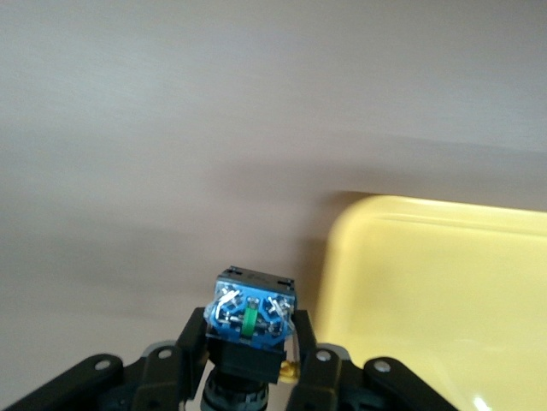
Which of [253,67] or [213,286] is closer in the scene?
[253,67]

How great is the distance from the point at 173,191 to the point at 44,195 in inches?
3.93

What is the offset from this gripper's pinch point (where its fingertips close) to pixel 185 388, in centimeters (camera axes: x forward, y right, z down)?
(-4.5, -2.2, 0.6)

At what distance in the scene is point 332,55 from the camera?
23.9 centimetres

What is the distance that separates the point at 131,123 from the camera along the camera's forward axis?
0.244 m

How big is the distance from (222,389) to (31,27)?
26.5 centimetres

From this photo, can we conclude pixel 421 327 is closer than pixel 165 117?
No

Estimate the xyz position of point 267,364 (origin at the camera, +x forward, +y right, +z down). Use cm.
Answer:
(12.9, -0.3, 6.2)

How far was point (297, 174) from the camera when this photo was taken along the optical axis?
25.7 cm

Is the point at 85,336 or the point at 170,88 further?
the point at 85,336

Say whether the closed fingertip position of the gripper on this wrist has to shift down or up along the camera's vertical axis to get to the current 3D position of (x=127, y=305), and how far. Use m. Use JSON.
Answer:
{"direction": "down", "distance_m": 0.023}

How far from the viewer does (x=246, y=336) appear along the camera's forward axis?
0.435 feet

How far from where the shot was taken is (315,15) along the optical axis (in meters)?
0.233

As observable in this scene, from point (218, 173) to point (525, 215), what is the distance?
0.236 m

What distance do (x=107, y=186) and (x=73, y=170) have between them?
27 millimetres

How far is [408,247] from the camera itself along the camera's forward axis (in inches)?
10.72

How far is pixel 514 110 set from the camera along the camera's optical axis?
0.826 feet

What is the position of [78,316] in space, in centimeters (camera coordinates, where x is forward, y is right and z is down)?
(27.6, -16.6, 9.2)

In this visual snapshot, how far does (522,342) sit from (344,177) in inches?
8.91

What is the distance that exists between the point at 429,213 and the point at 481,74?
0.368 ft

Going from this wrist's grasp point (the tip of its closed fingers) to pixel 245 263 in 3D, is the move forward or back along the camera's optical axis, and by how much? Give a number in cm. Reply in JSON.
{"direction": "forward", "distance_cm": 10.7}

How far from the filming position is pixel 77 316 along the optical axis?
0.276 metres

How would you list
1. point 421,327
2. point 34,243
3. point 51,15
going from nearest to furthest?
point 51,15 < point 34,243 < point 421,327

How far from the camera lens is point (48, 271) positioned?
10.51 inches

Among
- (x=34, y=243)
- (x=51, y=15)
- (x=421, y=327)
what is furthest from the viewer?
(x=421, y=327)

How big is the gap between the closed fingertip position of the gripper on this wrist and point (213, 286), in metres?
0.116

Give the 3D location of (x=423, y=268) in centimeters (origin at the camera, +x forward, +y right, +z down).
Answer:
(27.7, 12.4, 5.2)
